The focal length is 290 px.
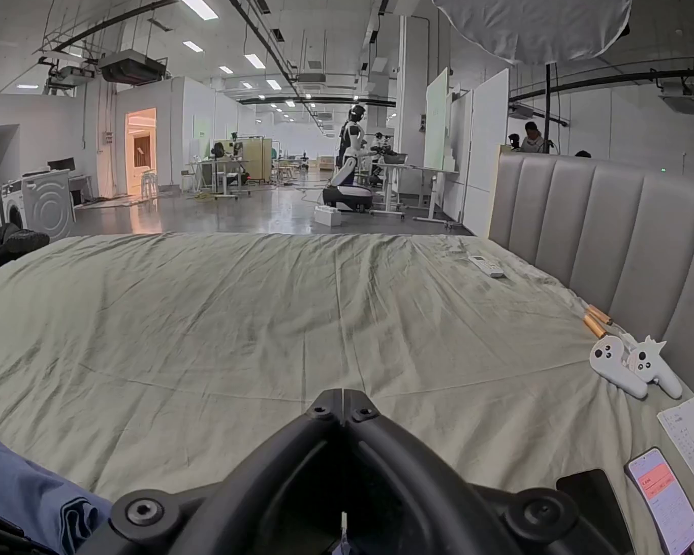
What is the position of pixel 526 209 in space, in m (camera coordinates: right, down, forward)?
(0.580, -0.215, 0.801)

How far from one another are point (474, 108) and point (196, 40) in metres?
6.91

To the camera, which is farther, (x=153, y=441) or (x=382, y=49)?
(x=382, y=49)

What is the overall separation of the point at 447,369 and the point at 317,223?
3.16m

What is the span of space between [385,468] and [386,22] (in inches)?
307.25

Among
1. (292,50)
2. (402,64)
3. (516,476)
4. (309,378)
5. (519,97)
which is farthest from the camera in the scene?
(519,97)

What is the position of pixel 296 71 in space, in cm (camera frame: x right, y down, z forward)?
(-137.4, -561.0, 647.4)

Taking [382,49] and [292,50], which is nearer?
[382,49]

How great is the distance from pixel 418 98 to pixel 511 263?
5.62m

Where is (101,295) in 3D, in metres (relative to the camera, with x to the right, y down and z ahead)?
(-0.555, 0.045, 0.497)

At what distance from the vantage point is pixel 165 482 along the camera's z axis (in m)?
0.19

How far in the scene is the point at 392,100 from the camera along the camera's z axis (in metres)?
6.45

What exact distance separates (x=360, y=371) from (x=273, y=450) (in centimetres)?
32.1

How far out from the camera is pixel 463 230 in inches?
133.16

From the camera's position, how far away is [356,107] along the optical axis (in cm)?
372.0

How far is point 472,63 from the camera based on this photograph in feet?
16.89

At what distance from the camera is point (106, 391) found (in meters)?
0.27

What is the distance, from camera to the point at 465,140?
125.21 inches

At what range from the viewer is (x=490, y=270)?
71.1cm

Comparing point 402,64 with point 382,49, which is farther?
point 382,49

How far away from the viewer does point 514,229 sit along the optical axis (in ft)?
2.86

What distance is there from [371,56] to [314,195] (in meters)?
4.19

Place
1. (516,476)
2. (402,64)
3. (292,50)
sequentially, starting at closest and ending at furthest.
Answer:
(516,476) → (402,64) → (292,50)
